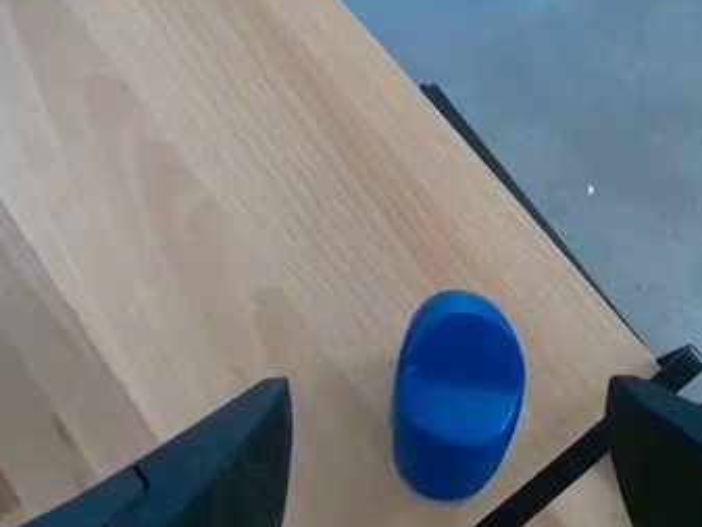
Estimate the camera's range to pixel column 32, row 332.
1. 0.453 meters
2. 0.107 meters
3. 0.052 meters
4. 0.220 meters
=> 1.
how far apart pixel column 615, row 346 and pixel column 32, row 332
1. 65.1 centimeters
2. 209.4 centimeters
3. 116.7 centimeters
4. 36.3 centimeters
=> 4.
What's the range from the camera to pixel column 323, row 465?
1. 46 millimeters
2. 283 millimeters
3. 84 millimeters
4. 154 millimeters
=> 2.
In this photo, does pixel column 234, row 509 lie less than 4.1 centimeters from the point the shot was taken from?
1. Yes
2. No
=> 2.
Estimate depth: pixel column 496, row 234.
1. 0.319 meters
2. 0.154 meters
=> 1.
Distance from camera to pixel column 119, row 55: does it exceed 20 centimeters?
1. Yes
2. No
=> 1.
